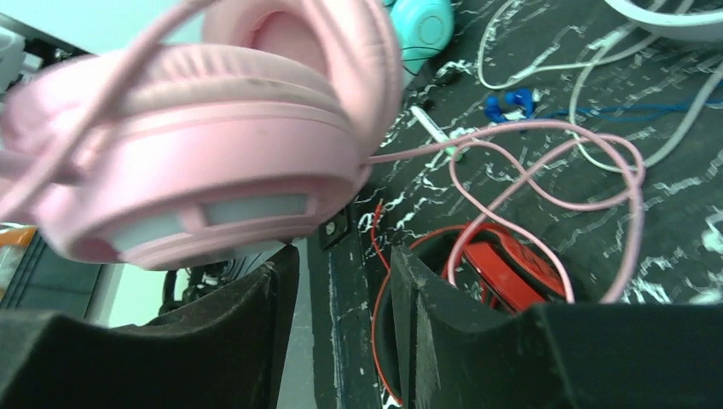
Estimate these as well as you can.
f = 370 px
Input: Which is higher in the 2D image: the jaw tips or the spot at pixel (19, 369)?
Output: The jaw tips
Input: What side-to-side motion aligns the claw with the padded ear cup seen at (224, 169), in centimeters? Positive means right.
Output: -2.5
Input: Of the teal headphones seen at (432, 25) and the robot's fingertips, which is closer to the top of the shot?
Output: The teal headphones seen at (432, 25)
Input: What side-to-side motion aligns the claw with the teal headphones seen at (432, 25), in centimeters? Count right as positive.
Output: 9.9
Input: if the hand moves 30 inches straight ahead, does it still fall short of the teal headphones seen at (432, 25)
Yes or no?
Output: No
